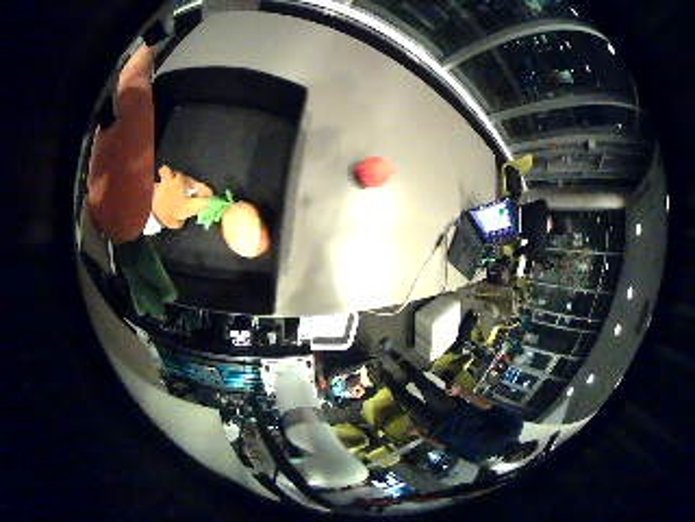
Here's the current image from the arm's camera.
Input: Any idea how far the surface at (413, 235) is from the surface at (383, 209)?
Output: About 6.4 inches.
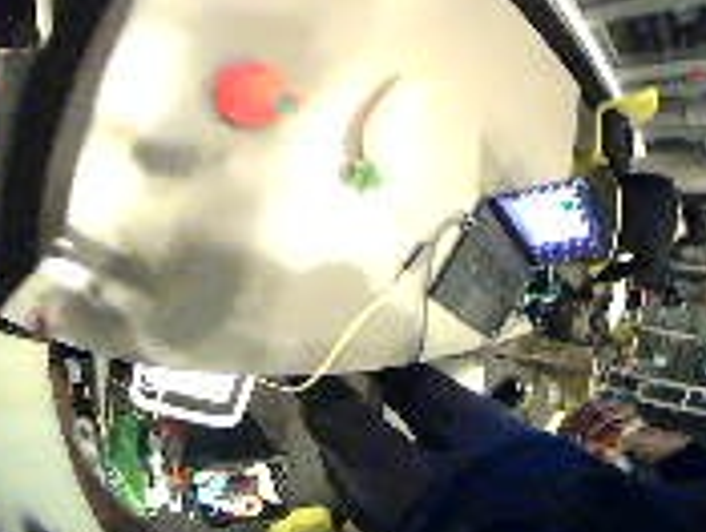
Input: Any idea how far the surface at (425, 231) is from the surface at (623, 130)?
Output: About 79.8 inches.
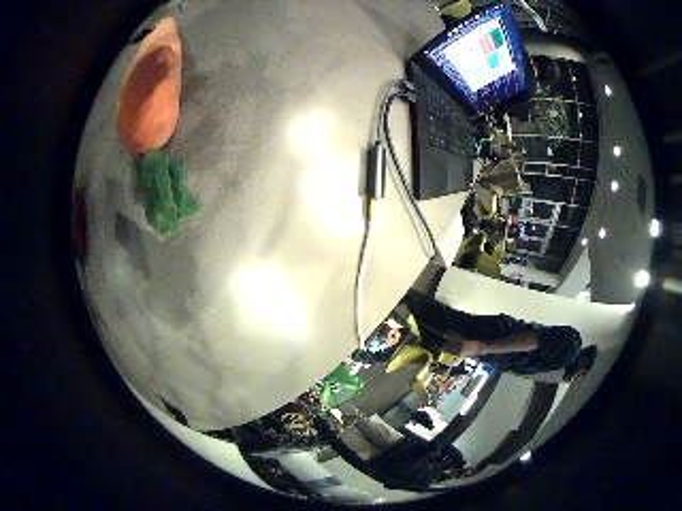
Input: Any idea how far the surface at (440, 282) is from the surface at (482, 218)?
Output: About 62.2 inches.
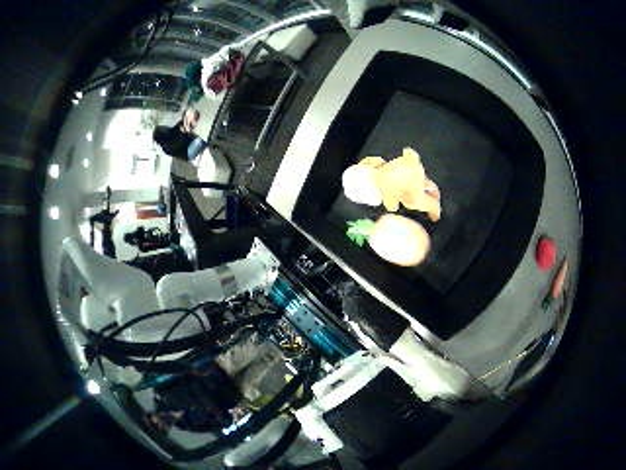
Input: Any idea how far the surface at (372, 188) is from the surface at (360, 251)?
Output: About 5.3 inches.
